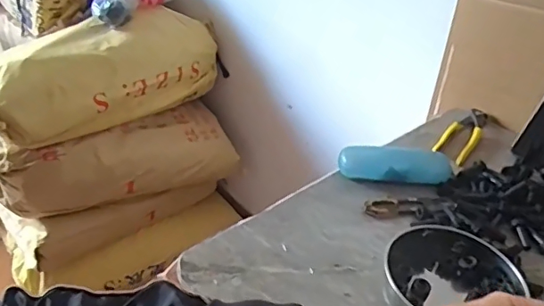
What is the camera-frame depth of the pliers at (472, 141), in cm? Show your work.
Opposite edges: (488, 115), (454, 164)
True size across the view ≈ 9.2 cm
Size in the image = √((488 − 454)² + (164 − 115)²) = 60 px
Focal length ≈ 500 px
Distance = focal length × true size ÷ size in the image = 500 × 9.2 ÷ 60 = 76.7 cm
